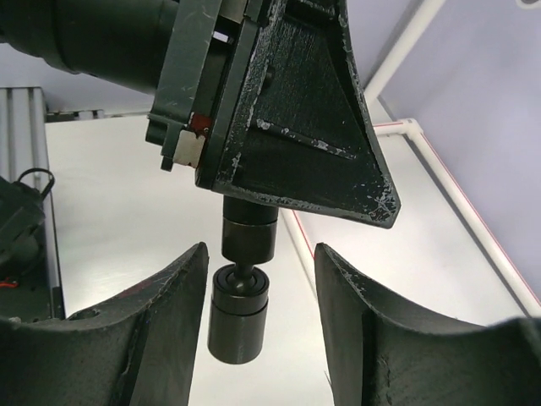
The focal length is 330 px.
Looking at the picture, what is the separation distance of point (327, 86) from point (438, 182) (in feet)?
2.27

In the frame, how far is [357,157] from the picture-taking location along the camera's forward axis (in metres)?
0.12

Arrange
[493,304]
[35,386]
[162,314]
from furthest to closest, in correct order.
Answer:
[493,304]
[162,314]
[35,386]

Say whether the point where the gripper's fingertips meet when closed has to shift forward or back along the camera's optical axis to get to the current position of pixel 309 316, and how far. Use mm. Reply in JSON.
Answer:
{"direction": "forward", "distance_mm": 340}

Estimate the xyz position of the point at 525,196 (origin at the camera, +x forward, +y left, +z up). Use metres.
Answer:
(0.594, -0.462, 0.017)

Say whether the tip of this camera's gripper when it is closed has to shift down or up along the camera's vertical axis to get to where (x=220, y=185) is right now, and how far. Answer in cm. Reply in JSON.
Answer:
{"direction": "up", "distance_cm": 2.6}

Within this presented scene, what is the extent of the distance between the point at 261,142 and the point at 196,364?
1.278 ft

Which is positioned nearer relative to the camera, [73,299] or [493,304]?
[73,299]

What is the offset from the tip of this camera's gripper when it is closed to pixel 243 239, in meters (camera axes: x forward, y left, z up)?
(-0.013, 0.007, 0.006)

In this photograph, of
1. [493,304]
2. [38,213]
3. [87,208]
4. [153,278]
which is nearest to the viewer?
[153,278]

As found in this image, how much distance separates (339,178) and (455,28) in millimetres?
716

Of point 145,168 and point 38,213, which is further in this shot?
point 145,168

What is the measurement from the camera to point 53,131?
1.745 feet

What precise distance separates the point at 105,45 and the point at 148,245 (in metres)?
0.42

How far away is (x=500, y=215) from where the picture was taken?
640 mm

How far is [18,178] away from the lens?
0.47 metres

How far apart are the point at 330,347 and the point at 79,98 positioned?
65.7cm

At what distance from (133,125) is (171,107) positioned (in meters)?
0.54

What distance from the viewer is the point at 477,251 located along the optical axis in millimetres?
644

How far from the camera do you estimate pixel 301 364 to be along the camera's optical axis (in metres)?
0.45

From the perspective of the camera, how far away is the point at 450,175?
2.327 ft

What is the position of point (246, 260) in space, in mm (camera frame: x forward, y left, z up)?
(140, 10, -23)

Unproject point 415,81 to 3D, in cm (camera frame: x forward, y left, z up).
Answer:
(75.6, -33.4, 28.6)

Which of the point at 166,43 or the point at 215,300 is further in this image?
the point at 215,300

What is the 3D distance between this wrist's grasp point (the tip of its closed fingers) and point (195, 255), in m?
0.04

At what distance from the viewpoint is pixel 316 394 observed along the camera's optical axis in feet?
1.43

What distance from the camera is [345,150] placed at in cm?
12.2
